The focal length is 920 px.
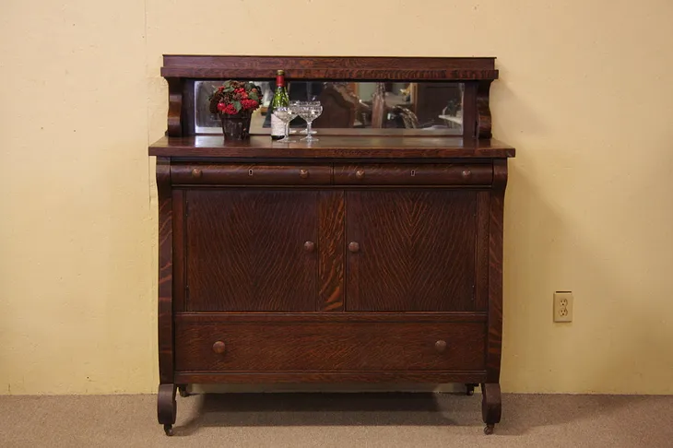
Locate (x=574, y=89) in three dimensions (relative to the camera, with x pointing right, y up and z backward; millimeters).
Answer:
(859, 483, -3320)

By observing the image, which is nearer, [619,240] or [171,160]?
[171,160]

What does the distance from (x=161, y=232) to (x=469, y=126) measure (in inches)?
46.0

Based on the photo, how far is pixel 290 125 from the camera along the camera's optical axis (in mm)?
3336

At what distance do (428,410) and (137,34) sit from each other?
1688 mm

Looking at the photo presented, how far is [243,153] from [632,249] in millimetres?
1523

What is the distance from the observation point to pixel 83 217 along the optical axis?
3332 millimetres

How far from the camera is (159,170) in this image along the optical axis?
9.45ft

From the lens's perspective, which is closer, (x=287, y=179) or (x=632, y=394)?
(x=287, y=179)

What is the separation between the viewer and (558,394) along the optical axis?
347 cm

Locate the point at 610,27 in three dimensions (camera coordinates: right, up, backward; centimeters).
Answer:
(98, 70, -329)

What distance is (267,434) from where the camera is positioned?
309 cm

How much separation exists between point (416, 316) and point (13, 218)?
4.90 feet

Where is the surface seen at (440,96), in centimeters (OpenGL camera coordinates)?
(37, 46, -330)

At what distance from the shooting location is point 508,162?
11.1 feet

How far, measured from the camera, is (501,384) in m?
3.47

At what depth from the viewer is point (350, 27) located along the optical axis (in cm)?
326

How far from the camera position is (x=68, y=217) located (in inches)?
131

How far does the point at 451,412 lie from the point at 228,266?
0.98 meters

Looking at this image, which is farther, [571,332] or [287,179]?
[571,332]

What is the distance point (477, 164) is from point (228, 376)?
1062 millimetres
